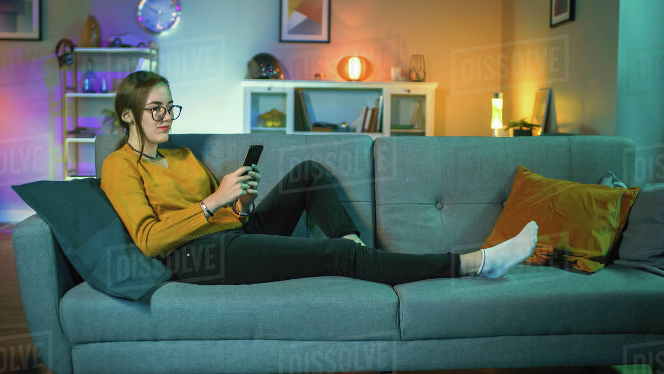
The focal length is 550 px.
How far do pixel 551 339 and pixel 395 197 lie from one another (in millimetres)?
728

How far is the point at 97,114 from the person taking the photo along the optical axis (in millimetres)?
4918

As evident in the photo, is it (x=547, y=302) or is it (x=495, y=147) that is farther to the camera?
(x=495, y=147)

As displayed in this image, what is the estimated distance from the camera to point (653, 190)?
1783 mm

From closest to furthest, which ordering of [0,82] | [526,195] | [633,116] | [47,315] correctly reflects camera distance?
[47,315] < [526,195] < [633,116] < [0,82]

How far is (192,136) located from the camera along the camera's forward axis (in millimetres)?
2082

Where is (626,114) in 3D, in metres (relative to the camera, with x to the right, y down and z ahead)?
(1.60, -0.39, 2.99)

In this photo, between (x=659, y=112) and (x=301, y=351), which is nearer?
(x=301, y=351)

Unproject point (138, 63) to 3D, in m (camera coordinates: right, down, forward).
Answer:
(-1.68, -1.06, 4.76)

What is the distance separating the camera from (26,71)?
16.0ft

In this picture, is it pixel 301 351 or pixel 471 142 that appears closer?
pixel 301 351

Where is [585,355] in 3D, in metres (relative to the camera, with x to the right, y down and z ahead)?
(0.74, 0.49, 1.60)

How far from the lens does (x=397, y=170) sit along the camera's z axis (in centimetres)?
207

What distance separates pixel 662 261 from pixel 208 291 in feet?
4.52

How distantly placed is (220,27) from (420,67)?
183cm

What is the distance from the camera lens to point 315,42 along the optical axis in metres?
4.96

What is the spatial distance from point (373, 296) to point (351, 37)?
381 cm

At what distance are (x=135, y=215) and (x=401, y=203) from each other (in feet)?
3.08

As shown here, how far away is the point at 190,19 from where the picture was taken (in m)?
4.93

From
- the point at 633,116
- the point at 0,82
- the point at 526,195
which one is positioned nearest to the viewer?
the point at 526,195

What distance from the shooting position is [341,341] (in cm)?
156

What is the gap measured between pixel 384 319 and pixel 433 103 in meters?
3.44

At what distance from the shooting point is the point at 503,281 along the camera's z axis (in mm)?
1633
